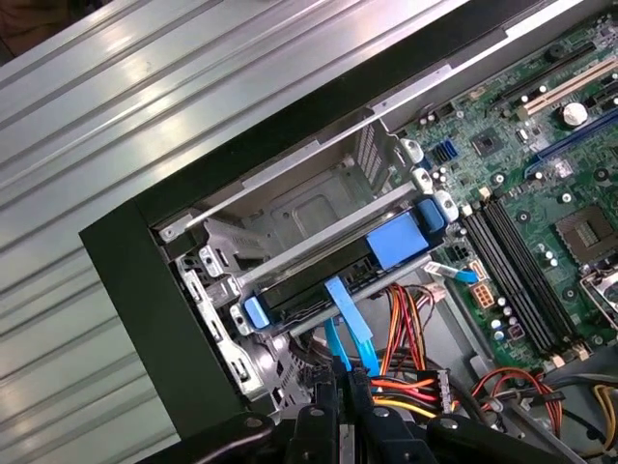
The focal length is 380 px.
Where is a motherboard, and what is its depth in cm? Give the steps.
Pixel: (522, 149)
Opposite edges: (509, 68), (509, 364)
Span in the image = 364 − 68 = 296 px
Physical span ≈ 26.3 cm
Distance from the camera = focal length × physical span ÷ span in the image = 380 × 26.3 ÷ 296 = 33.8 cm
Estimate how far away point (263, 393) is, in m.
0.19
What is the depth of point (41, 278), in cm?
38.5
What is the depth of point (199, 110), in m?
0.38
